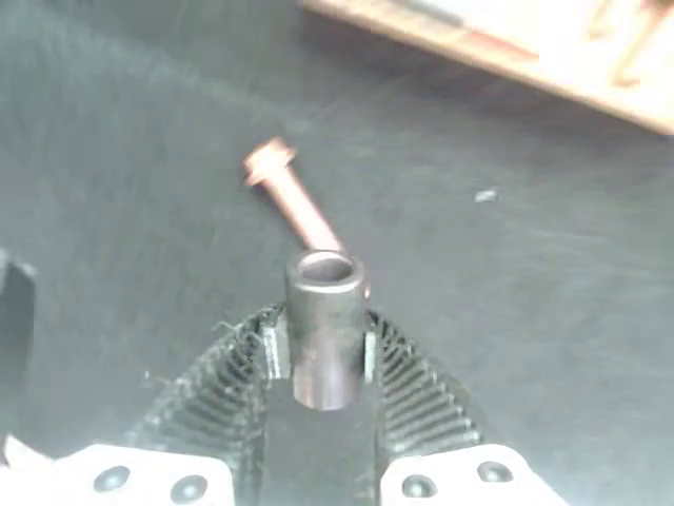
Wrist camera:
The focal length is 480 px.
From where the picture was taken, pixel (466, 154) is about 0.186 m away.
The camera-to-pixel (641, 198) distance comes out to 0.189 m.
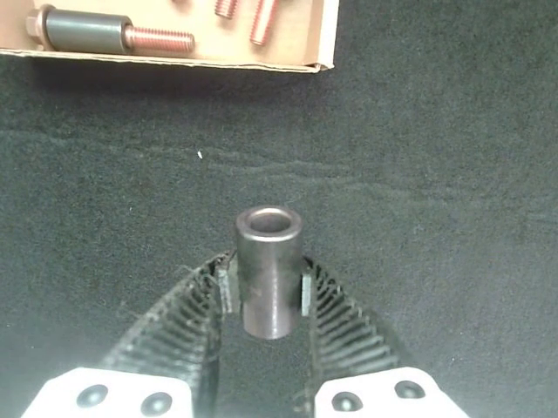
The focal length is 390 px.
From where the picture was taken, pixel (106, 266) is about 0.248 m away.
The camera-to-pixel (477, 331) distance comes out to 0.244 m.
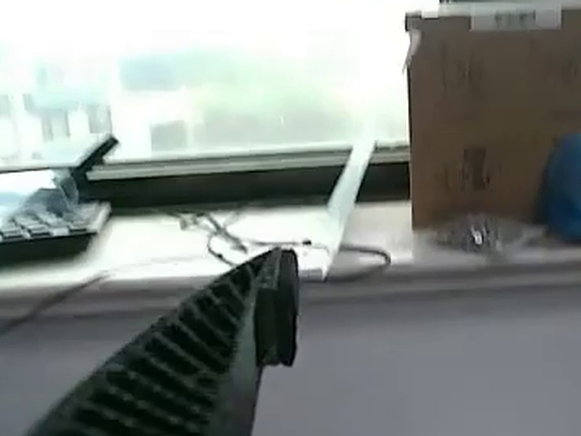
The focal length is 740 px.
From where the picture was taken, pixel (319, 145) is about 0.860 m away.
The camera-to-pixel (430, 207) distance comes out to 0.630 m.
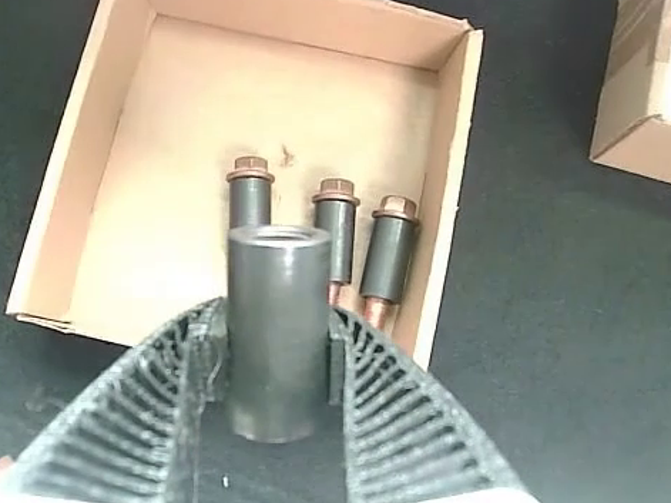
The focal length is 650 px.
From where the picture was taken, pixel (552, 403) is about 0.285 m away.
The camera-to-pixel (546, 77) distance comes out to 0.301 m.
